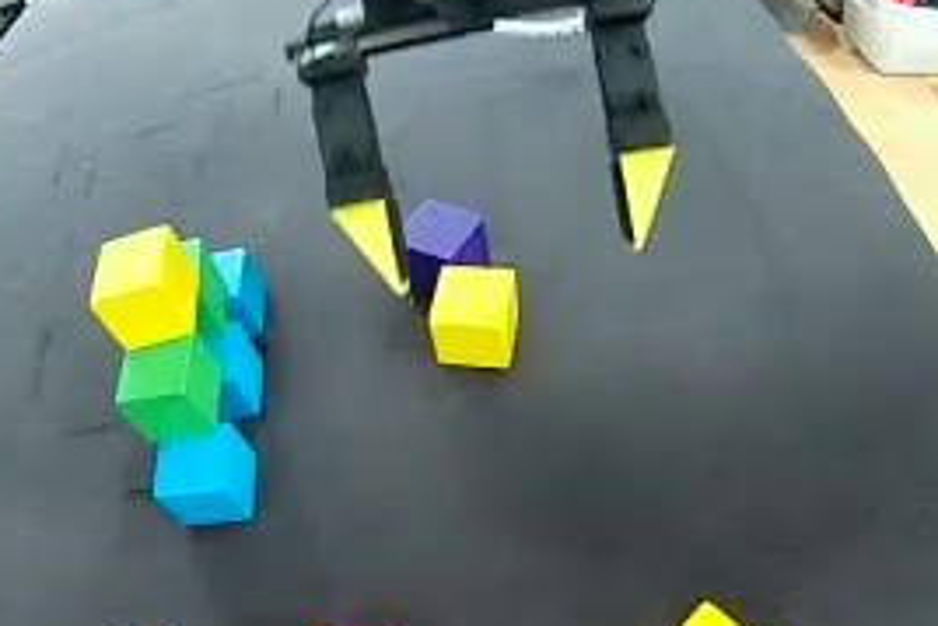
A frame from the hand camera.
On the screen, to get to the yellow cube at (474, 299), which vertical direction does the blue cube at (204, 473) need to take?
up
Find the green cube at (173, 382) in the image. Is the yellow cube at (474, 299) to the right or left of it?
right
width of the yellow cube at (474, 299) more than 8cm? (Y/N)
N.
